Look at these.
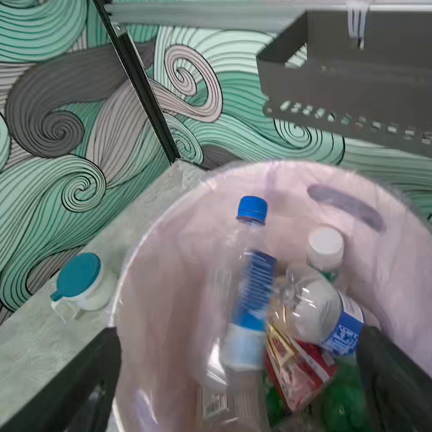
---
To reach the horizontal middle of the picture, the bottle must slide left.
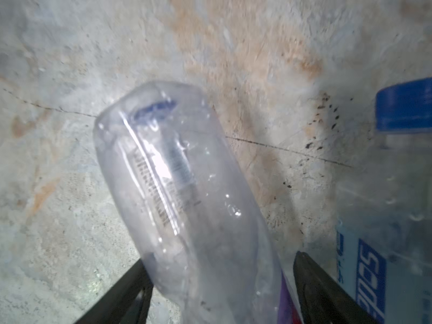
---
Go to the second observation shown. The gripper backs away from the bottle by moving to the left.
